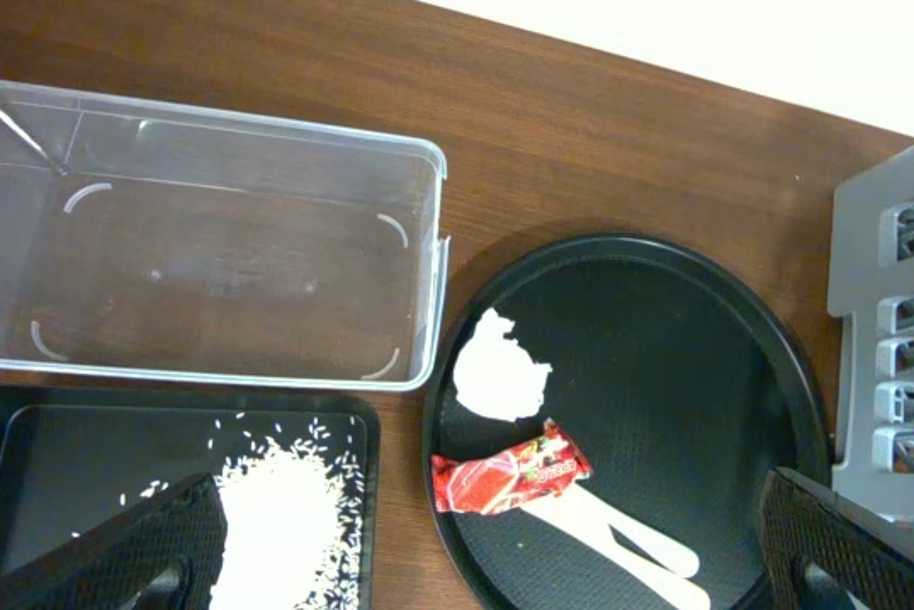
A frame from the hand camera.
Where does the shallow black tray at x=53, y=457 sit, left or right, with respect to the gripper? left
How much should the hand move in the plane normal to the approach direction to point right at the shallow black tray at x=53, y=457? 316 mm left / 195 mm down
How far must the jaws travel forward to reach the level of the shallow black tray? roughly 227 mm
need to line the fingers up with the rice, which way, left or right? left
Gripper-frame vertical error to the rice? 246 mm down
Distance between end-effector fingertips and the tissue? roughly 378 mm
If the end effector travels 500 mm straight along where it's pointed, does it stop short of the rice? no
